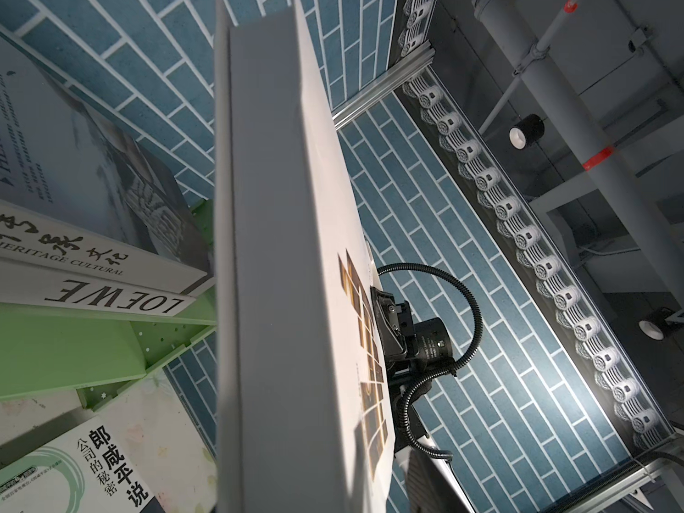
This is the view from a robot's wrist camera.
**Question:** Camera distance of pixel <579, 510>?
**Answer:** 66.6 centimeters

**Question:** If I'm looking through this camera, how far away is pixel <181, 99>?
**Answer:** 50.3 centimeters

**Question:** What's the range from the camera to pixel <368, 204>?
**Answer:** 79.6 centimeters

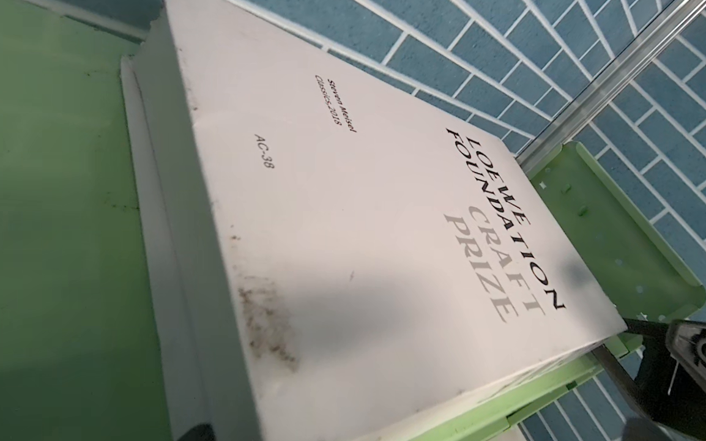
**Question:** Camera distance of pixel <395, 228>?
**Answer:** 16.7 centimeters

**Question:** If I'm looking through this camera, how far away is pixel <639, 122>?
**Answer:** 57.8 centimeters

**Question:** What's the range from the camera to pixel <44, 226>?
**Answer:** 13.7 centimeters

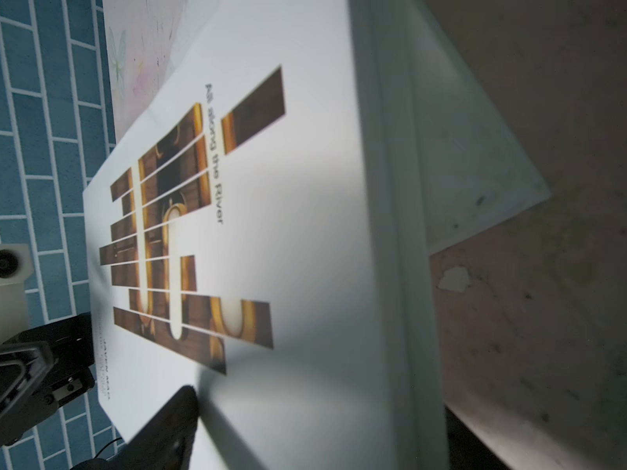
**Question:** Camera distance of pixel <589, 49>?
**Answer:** 8.0 centimeters

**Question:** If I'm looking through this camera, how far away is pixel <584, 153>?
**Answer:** 8.1 centimeters

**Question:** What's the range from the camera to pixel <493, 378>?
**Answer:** 9.9 centimeters

